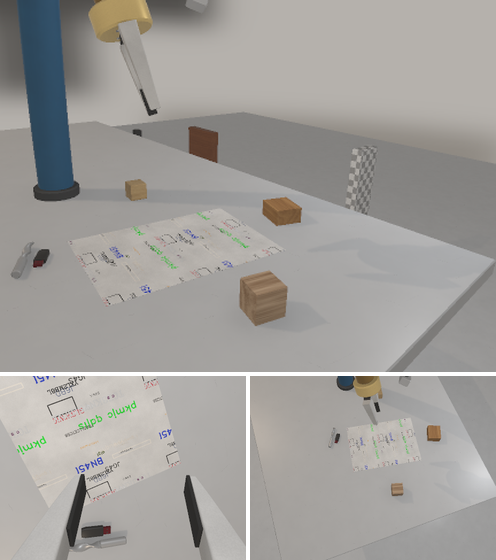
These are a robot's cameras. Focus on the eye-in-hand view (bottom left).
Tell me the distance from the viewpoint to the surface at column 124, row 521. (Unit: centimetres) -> About 43.7 cm.
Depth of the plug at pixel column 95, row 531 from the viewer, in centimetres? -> About 42.0 cm.
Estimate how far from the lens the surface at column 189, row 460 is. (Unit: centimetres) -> About 42.8 cm.
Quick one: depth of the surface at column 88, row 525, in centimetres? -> About 42.3 cm.
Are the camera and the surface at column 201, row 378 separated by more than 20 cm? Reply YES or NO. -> YES.
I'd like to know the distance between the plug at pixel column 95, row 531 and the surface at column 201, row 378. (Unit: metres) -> About 0.280 m.
